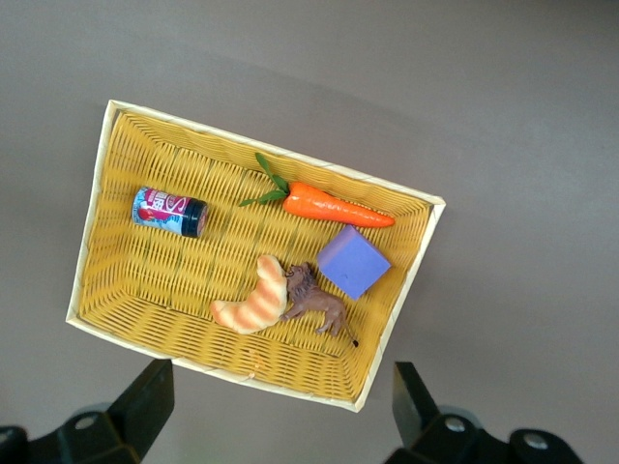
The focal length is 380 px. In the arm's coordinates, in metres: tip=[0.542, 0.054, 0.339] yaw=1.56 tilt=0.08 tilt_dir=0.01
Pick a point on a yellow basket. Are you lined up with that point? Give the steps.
Yellow basket: at (270, 152)
Where the gripper would land: (300, 230)
Error right in the picture ≈ -0.031 m
Error up in the picture ≈ 0.099 m
Picture right, in the arm's axes = (cos(yaw), sin(yaw)) = (cos(1.56), sin(1.56)) = (0.011, 1.000)
Picture up, in the arm's axes = (-sin(yaw), cos(yaw)) = (-1.000, 0.011)
Move = error right * picture right + error up * picture up = -0.031 * (0.011, 1.000) + 0.099 * (-1.000, 0.011) = (-0.099, -0.030) m
New position = tip + move = (0.542, 0.054) + (-0.099, -0.030) = (0.443, 0.024) m
Distance to move = sqrt((-0.099)^2 + (-0.030)^2) = 0.103 m
Lined up (within 0.02 m)? 0.103 >= 0.02, so no
